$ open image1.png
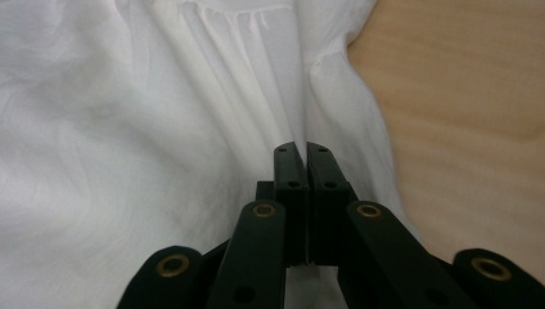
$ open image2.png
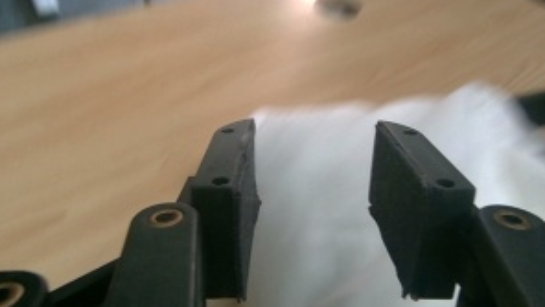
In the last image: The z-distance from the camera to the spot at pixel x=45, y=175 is 26cm.
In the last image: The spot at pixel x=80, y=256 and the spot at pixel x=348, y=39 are 30cm apart.
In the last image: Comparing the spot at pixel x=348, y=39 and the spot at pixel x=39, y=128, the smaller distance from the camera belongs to the spot at pixel x=39, y=128.
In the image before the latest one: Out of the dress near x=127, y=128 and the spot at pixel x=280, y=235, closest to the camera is the spot at pixel x=280, y=235.
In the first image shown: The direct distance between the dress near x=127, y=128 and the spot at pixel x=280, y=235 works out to 13cm.
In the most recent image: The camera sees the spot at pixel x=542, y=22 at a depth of 45cm.
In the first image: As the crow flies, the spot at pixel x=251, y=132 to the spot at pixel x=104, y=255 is 9cm.
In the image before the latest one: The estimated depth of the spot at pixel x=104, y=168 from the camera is 15cm.
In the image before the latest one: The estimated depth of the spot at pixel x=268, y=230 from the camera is 7cm.
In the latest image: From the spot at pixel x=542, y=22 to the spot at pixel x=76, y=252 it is 52cm.
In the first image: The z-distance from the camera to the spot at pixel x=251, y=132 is 14cm.
